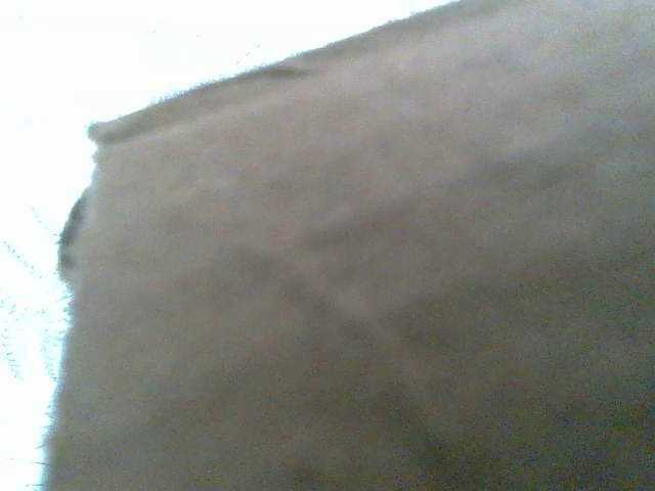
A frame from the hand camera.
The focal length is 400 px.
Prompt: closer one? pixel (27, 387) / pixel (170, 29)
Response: pixel (27, 387)

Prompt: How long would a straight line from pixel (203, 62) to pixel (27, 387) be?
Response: about 19.8 cm

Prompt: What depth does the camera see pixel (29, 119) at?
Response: about 21.2 cm

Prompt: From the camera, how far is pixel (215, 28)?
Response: about 24.7 cm

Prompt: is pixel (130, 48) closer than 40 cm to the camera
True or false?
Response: true

